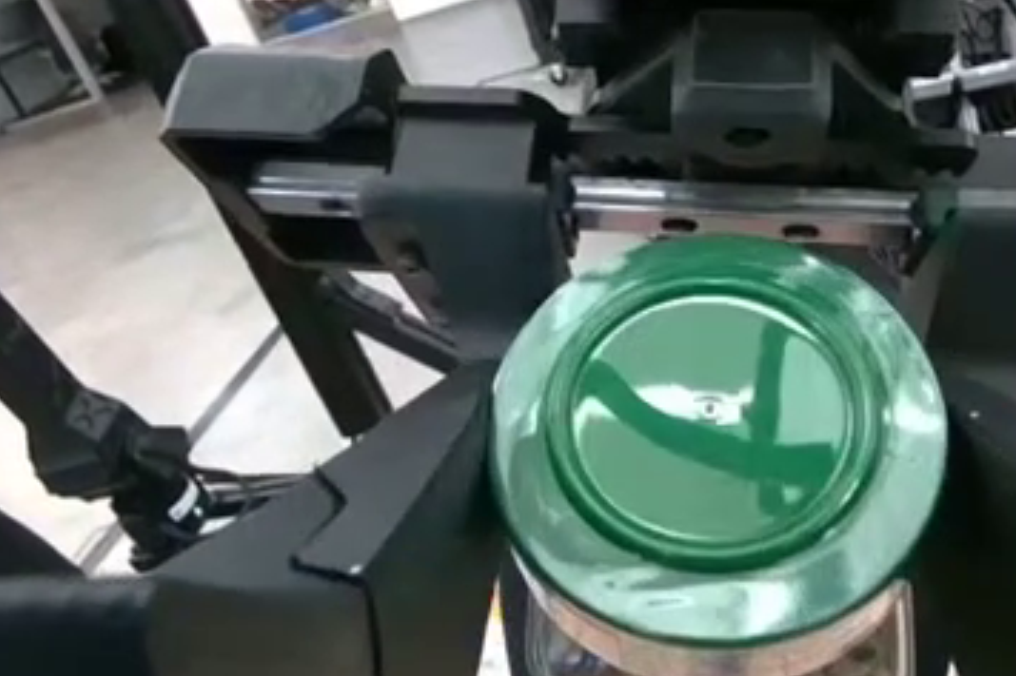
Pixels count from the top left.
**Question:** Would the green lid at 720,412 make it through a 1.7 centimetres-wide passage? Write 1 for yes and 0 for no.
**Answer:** 0

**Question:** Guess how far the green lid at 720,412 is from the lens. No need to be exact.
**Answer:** 9 centimetres

